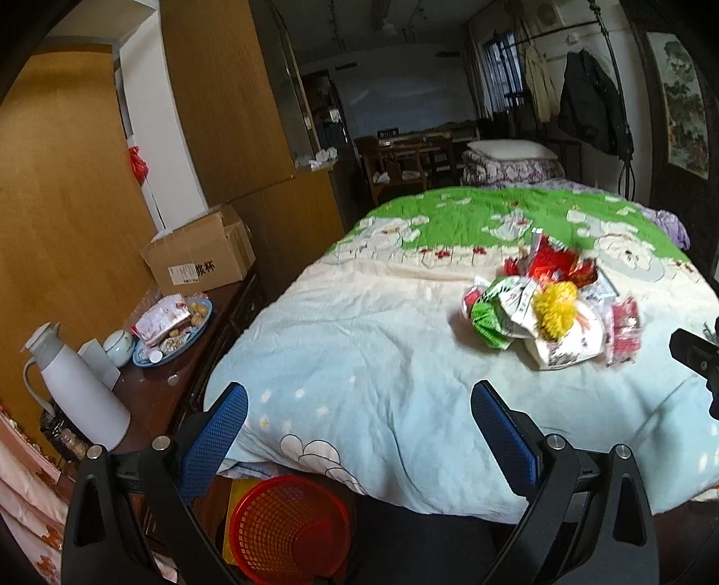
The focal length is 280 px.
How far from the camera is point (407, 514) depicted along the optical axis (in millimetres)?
201

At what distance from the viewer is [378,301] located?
0.42 meters

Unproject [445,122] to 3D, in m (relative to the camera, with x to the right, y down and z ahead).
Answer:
(1.194, -2.636, 3.196)

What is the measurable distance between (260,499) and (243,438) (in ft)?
0.51

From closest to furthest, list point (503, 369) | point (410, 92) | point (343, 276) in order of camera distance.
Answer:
point (503, 369), point (343, 276), point (410, 92)

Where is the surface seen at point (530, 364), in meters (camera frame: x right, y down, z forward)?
(0.181, 0.062, 0.252)

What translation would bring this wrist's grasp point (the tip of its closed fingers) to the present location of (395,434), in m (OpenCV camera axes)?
(0.032, 0.085, 0.107)

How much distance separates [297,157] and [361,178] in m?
1.07

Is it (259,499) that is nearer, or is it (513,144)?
(259,499)

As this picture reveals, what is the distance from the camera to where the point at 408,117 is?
10.468 ft

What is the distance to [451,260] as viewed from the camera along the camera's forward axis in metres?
0.46

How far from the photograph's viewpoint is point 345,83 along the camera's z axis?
9.838 ft

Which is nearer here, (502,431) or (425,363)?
(502,431)

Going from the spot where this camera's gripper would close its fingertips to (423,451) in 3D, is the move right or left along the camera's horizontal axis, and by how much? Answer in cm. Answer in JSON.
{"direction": "right", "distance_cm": 5.5}

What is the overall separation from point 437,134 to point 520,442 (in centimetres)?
279.7

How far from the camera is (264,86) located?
749 mm

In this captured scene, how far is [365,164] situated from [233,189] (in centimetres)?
119.3

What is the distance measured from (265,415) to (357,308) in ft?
0.66

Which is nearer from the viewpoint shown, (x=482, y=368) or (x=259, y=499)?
(x=482, y=368)

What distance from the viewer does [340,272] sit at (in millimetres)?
507

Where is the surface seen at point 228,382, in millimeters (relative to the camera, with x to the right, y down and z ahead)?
(-189, 108, 350)

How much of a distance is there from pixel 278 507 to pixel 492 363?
44.9 centimetres

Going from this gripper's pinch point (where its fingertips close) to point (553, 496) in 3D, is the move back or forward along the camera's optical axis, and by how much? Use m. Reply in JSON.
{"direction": "back", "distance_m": 0.087}

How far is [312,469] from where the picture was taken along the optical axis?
10.31 inches

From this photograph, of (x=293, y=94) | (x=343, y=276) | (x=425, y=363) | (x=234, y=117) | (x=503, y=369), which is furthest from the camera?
(x=293, y=94)

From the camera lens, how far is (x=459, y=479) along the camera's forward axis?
0.19 metres

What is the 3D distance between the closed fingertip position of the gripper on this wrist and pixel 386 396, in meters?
0.16
